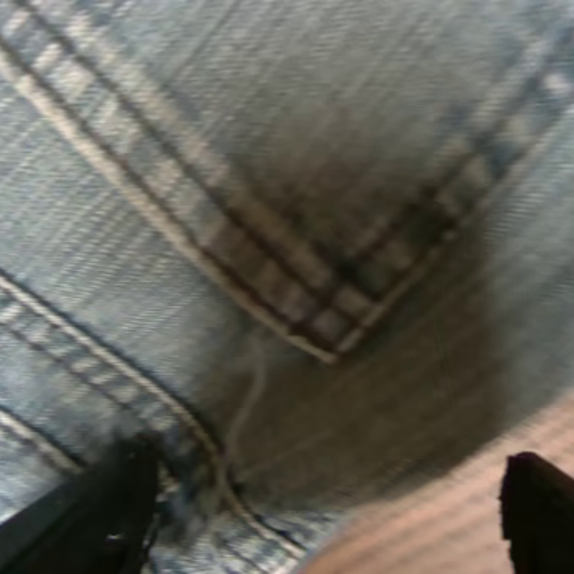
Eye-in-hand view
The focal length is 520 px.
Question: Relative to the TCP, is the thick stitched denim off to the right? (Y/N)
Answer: N

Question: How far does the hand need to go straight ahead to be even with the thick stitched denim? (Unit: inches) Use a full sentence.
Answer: The axial distance from the jaws to the thick stitched denim is 0.8 inches.

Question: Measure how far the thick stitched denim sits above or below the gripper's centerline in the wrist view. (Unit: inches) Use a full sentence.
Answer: In the gripper frame, the vertical correction needed to align with the thick stitched denim is 1.3 inches up.

